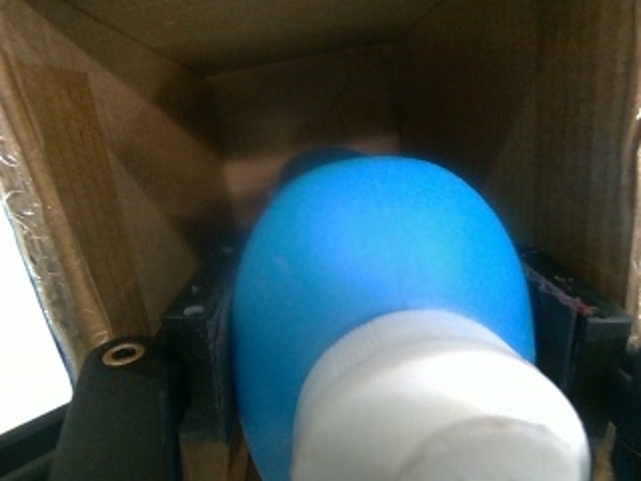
Prompt: Need depth of the spot at (37,139) from the camera. Reply in plain English.
Response: It's roughly 6.5 cm from the lens.

Prompt: The blue bottle at (379,291) to the spot at (37,139), how far? Reply in plain English.
Response: Close to 5.6 cm.

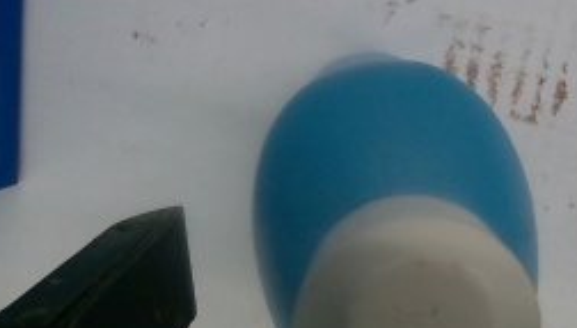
Prompt: Need depth of the spot at (573,297) from the camera. Reply in plain English.
Response: It's roughly 24.7 cm from the lens.

Prompt: The spot at (209,230) to the spot at (573,297), how far? Reply in plain English.
Response: Close to 19.9 cm.

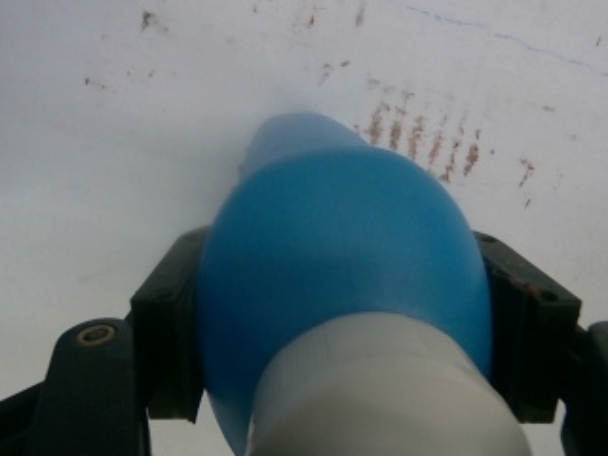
Prompt: Need depth of the spot at (418,42) from the camera. Reply in plain English.
Response: It's roughly 20.8 cm from the lens.

Prompt: The spot at (521,124) to the spot at (135,44), how far? Reply in plain English.
Response: Close to 20.4 cm.

